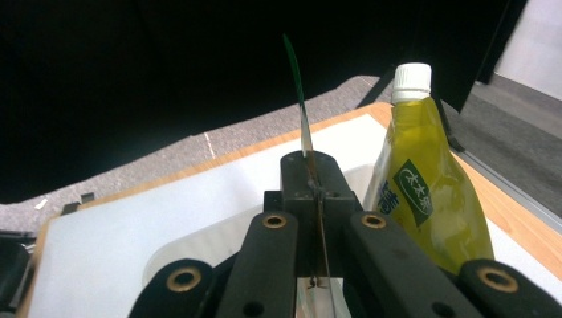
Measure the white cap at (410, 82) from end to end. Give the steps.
True span ≈ 2.0 cm
Endpoints: (410, 64), (410, 100)
Span in pixels = 100 - 64 = 36 px
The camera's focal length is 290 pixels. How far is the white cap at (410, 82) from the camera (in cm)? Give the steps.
Distance from the camera = focal length × true span / span in pixels = 290 × 2.0 / 36 = 16.1 cm
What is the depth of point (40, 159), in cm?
105.1
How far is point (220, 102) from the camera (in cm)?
124.9
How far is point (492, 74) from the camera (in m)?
1.539
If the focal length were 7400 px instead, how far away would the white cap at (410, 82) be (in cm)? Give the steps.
Distance from the camera = focal length × true span / span in pixels = 7400 × 2.0 / 36 = 411.1 cm
